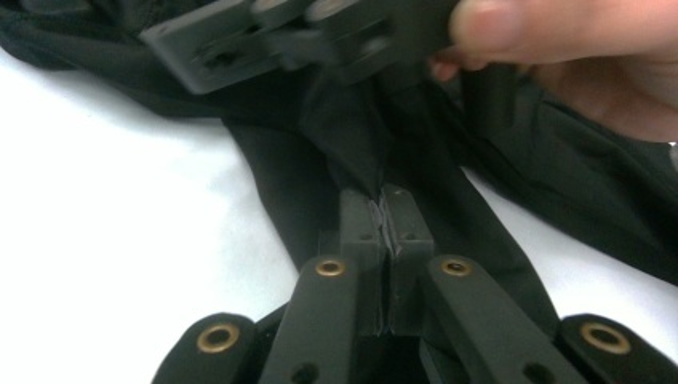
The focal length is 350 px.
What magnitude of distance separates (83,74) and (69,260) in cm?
8.5

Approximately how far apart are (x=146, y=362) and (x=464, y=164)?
0.17 meters

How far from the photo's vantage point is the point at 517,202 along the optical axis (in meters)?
0.19

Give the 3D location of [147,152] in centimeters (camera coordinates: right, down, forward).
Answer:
(-7.8, -1.6, 14.1)

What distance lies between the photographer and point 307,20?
96mm

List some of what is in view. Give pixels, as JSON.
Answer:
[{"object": "black garment", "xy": [352, 135]}]

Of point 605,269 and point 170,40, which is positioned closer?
point 170,40

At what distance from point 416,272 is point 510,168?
0.14m

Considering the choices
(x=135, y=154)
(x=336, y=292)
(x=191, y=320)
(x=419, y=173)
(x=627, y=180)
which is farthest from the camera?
(x=627, y=180)

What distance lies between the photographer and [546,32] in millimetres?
77

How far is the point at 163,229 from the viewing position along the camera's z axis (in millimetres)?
128

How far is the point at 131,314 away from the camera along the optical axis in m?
0.11

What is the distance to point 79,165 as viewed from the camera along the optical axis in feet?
0.43

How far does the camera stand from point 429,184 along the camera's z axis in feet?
0.55

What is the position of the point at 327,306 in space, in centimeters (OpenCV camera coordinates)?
(-0.2, 2.0, 6.1)

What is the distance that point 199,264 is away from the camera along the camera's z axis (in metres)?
0.12

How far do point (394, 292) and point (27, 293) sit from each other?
0.11 m
